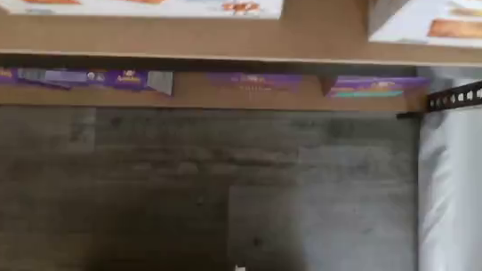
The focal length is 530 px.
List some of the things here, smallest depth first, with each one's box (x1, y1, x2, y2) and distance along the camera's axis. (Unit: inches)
1. purple box: [41, 69, 173, 96]; 28.5 in
2. purple box: [320, 76, 430, 98]; 30.6 in
3. purple box: [208, 73, 302, 91]; 31.7 in

